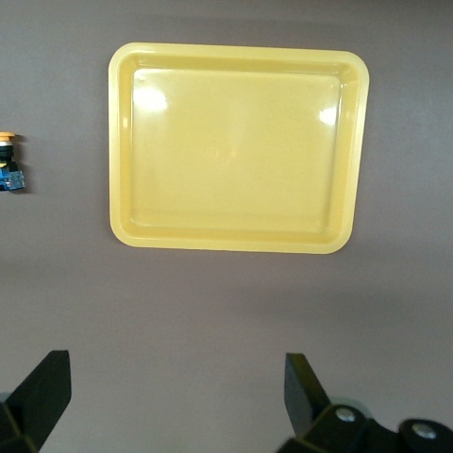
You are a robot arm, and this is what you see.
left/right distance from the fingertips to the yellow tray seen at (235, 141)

right by 0.056 meters

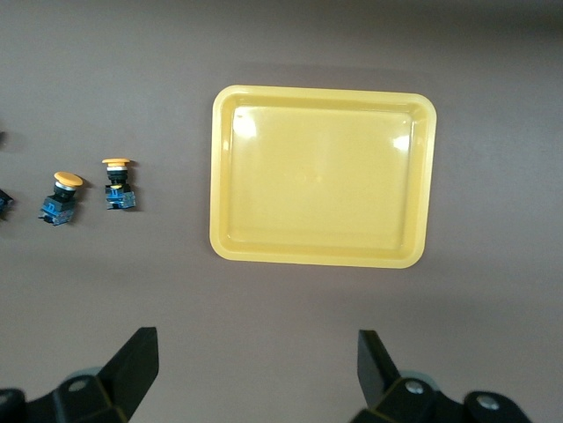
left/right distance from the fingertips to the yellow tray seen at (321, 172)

right by 0.074 meters

